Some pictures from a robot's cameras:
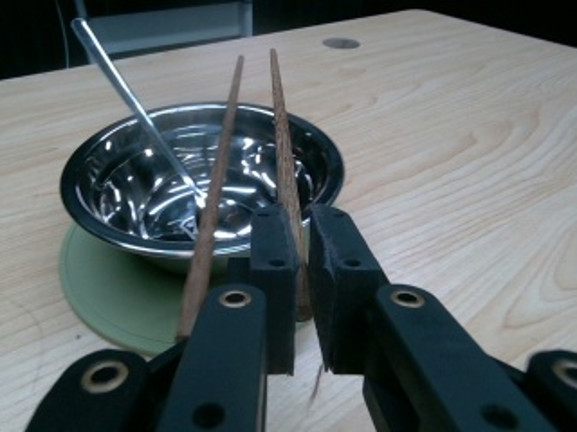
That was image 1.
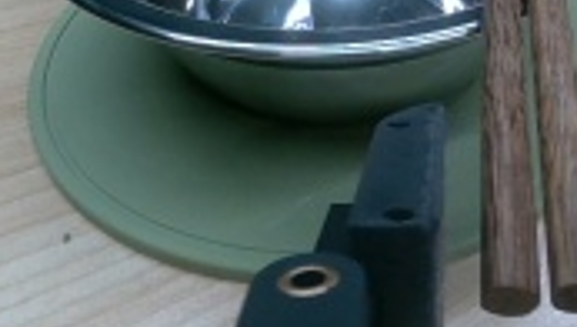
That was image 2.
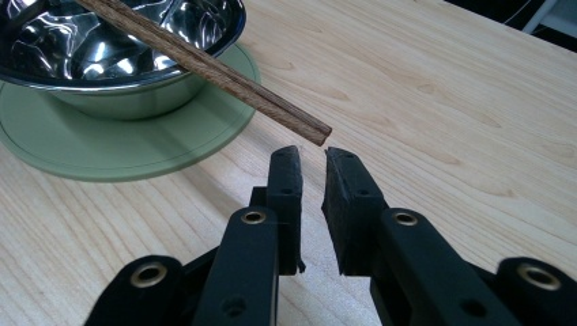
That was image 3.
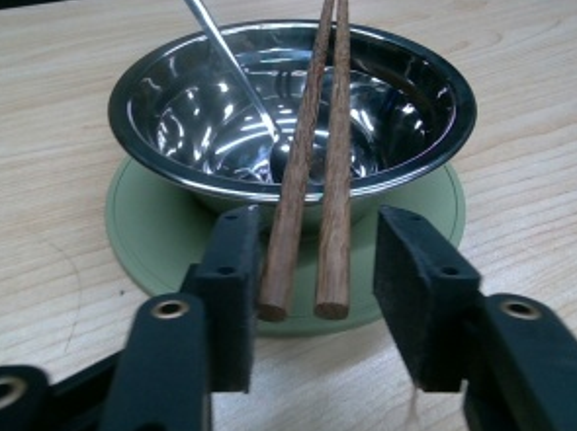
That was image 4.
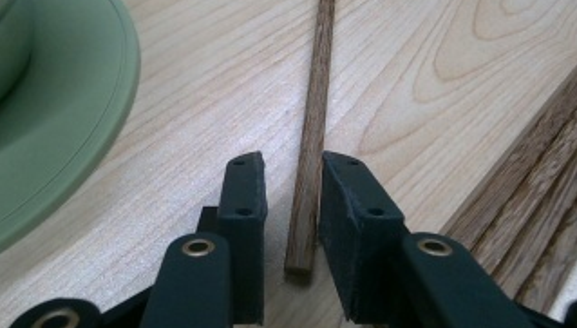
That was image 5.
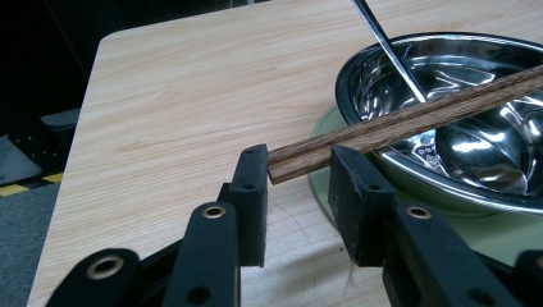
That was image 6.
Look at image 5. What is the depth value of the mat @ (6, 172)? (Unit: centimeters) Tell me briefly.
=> 11.0 centimeters or so.
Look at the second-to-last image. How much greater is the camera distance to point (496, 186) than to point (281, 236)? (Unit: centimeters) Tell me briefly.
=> By about 2.6 centimeters.
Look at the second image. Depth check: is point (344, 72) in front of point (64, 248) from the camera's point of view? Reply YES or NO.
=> YES
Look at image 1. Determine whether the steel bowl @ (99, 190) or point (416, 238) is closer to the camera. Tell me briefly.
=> The steel bowl @ (99, 190) is closest.
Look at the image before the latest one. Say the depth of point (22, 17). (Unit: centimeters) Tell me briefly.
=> It's about 11.4 centimeters away.
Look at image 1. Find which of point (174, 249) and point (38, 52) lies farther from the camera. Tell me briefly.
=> Point (38, 52), by depth.
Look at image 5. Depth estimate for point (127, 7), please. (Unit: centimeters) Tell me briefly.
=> Maybe 15.9 centimeters.
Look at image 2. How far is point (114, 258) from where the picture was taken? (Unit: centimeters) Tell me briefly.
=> Point (114, 258) sits about 16.9 centimeters away.
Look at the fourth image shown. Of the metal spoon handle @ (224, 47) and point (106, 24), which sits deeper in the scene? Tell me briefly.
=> Point (106, 24) is further.
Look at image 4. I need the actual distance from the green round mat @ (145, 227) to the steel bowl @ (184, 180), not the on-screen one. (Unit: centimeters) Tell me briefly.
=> Estimated: 6.1 centimeters.
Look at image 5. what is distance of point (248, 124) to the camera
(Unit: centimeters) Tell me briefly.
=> About 13.1 centimeters from the camera.
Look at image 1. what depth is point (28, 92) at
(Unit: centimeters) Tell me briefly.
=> Somewhere near 36.7 centimeters.
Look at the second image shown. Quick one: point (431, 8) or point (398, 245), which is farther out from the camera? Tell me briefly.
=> Point (431, 8) sits farther back.
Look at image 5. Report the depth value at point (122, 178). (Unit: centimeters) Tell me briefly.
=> It's 11.7 centimeters away.
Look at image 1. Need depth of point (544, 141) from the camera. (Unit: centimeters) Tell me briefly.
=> Roughly 33.6 centimeters from the viewpoint.
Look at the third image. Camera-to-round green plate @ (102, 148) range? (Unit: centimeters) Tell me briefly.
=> Its depth is about 15.8 centimeters.
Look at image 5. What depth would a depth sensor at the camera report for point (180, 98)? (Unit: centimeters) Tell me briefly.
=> That's 13.5 centimeters.
